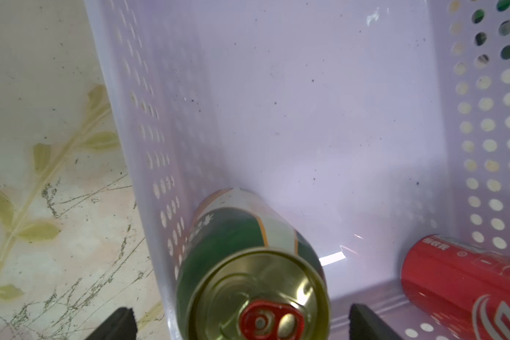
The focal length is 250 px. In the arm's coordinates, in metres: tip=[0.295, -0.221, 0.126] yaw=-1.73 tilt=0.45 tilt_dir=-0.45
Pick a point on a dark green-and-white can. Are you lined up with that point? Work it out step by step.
Dark green-and-white can: pixel (256, 310)
Going straight down, the gripper lands at: (241, 320)
Gap right in the image ≈ 0.005 m
Gap up in the image ≈ 0.007 m
Image right, in the arm's axes = (cos(yaw), sin(yaw)) = (cos(-1.73), sin(-1.73)) = (-0.159, -0.987)
Image up, in the arm's axes = (-sin(yaw), cos(yaw)) = (0.987, -0.159)
Move = gap right × image right + gap up × image up = 0.005 × (-0.159, -0.987) + 0.007 × (0.987, -0.159) = (0.006, -0.006) m
Goal = tip + move = (0.295, -0.221) + (0.006, -0.006) = (0.301, -0.227) m
Length of the move = √(0.006² + (-0.006)²) = 0.008 m
Lined up (within 0.02 m)? 0.008 < 0.02, so yes
